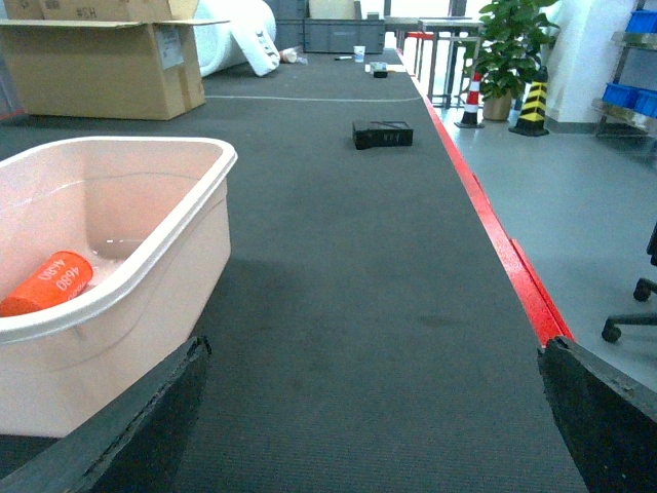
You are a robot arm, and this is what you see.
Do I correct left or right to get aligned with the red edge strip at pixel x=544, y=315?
right
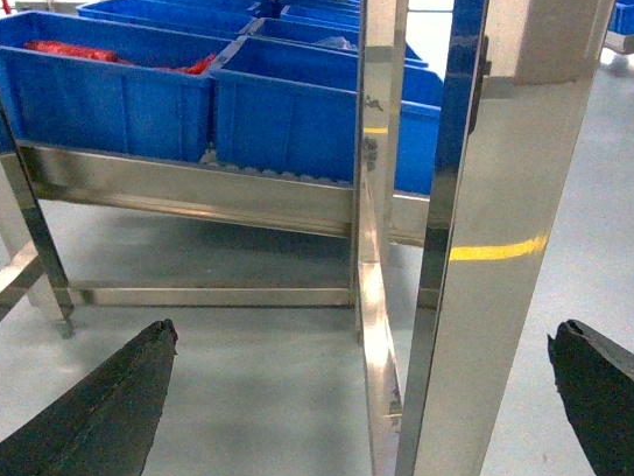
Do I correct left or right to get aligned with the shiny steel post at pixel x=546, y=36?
right
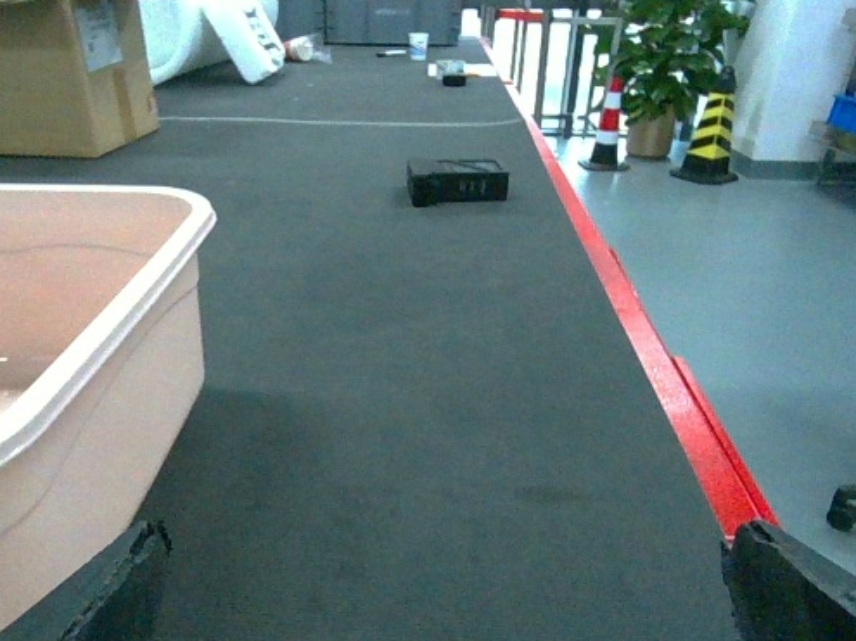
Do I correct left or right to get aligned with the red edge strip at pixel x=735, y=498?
right
